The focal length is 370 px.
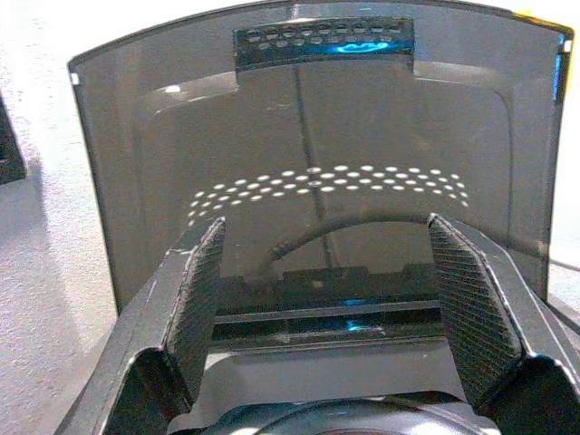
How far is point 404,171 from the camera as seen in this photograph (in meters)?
0.345

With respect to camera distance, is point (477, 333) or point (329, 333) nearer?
point (477, 333)

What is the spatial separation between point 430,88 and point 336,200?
130 mm

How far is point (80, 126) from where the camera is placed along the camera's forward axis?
1.059ft

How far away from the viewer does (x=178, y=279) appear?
0.254ft

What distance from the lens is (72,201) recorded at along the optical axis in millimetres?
502

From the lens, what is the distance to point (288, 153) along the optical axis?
0.338m

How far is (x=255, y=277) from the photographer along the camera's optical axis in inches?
14.73

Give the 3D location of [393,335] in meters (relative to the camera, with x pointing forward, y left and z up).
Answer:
(0.368, -0.102, -0.120)

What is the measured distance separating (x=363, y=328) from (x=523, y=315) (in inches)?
12.59

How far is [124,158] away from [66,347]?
1.171 feet

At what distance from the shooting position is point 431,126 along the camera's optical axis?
1.093ft

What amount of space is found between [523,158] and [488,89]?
0.072 metres

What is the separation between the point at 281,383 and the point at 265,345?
44mm

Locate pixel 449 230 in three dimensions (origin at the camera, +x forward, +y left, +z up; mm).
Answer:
(97, -41, -4)

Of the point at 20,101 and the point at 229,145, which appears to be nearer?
the point at 229,145

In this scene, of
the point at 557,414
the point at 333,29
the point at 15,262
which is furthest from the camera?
the point at 15,262

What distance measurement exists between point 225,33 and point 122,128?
0.401ft

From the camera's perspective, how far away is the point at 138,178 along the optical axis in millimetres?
336

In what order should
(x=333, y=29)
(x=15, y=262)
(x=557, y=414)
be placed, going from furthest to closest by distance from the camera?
(x=15, y=262) → (x=333, y=29) → (x=557, y=414)

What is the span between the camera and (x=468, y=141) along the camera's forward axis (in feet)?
1.106

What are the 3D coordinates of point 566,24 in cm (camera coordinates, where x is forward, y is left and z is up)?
(31.9, -23.8, 16.6)

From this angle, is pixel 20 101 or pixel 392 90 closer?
pixel 392 90
